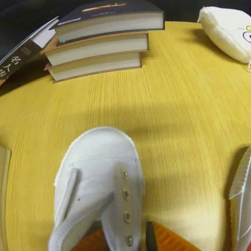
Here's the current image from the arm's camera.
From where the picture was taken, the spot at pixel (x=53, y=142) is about 23.4 centimetres away.
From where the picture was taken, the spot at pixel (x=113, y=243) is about 8.5 centimetres away.
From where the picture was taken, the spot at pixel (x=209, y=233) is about 13.2 centimetres away.
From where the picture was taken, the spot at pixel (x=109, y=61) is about 29.3 centimetres away.
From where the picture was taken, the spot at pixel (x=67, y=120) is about 25.5 centimetres away.
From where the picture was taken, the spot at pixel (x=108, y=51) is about 26.9 centimetres away.
